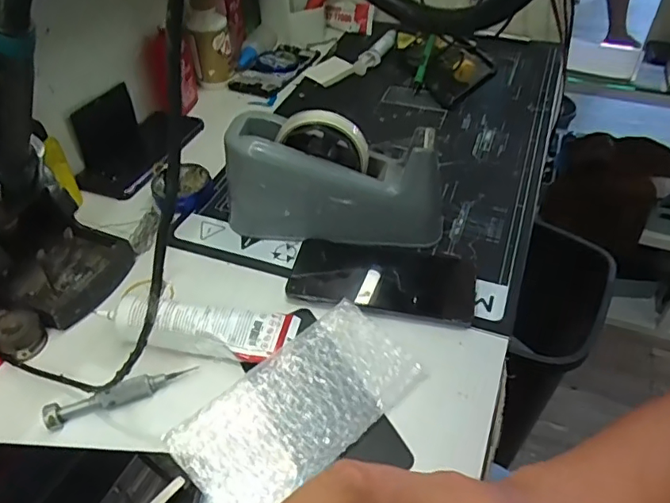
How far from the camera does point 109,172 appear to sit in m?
0.596

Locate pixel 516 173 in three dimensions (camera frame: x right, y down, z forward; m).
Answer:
(0.199, -0.086, 0.596)

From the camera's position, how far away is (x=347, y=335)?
0.421 m

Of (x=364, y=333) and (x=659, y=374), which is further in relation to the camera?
(x=659, y=374)

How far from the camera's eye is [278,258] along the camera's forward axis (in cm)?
51.4

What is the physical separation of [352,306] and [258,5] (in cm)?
59.1

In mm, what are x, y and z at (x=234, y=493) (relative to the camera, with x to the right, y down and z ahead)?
(-63, 152, 343)

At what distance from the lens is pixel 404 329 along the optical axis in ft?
1.465

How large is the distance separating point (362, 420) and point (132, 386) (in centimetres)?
17.0

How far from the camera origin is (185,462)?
1.152ft

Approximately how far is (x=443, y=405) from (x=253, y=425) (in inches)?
5.58

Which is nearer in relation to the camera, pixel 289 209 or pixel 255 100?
pixel 289 209

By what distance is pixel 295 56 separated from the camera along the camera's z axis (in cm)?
81.4

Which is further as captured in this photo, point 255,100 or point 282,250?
point 255,100

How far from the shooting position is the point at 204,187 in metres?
0.580

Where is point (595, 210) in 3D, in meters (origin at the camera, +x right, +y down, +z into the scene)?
(0.583, -0.092, 1.221)

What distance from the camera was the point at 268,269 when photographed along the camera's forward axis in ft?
1.663

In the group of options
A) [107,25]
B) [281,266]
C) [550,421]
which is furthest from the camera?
[550,421]

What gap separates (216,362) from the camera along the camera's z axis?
425mm

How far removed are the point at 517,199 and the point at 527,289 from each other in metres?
0.383

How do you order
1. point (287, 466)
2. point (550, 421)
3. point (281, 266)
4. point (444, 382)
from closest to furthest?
point (287, 466) → point (444, 382) → point (281, 266) → point (550, 421)

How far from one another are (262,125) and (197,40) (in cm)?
28.2

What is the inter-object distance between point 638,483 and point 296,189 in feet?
1.146
